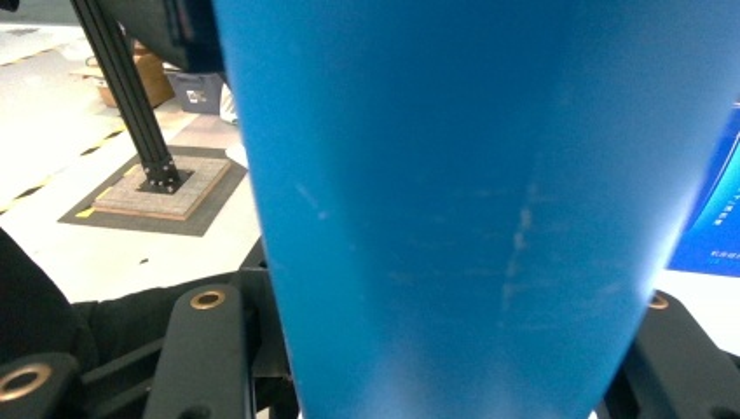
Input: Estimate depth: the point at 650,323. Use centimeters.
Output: I'd say 6.9 centimeters.
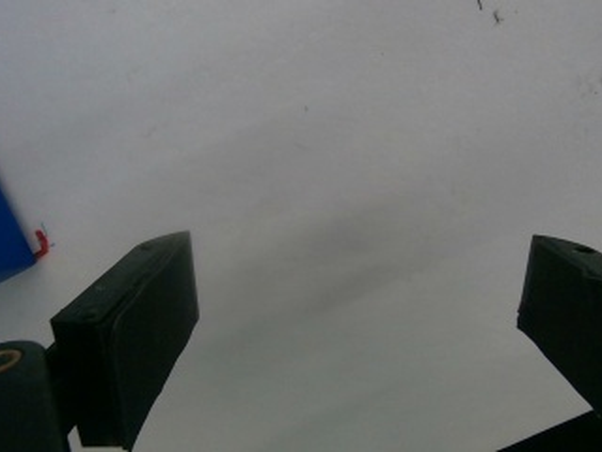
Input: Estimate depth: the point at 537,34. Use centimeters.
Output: I'd say 14.8 centimeters.
